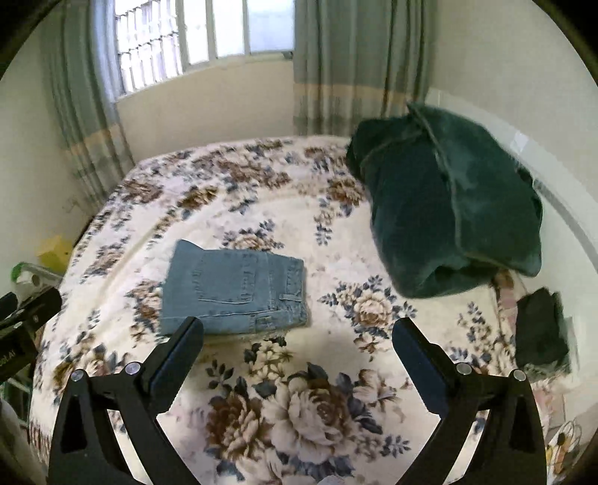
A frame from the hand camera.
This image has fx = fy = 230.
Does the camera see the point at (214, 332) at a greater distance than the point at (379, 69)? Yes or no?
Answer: no
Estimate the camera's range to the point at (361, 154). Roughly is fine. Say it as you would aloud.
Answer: seventy centimetres
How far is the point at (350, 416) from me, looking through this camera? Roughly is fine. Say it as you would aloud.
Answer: thirty-three centimetres
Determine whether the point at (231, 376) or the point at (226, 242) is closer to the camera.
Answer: the point at (231, 376)
